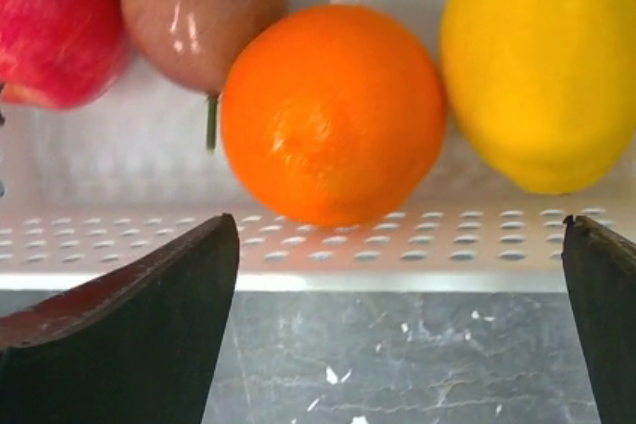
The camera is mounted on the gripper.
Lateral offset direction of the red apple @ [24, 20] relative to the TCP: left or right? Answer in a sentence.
Compared with the jaws, the red apple @ [24, 20] is off to the left.
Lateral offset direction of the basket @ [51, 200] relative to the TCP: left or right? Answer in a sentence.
Compared with the jaws, the basket @ [51, 200] is off to the left.
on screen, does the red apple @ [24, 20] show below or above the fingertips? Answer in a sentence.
The red apple @ [24, 20] appears above the fingertips in the photo.
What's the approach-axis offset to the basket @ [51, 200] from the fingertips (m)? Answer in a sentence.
The approach depth from the fingertips to the basket @ [51, 200] is about 0.078 m.
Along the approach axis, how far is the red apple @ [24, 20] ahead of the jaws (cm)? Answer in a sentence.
The remaining forward travel before the fingers are even with the red apple @ [24, 20] is 7.5 cm.
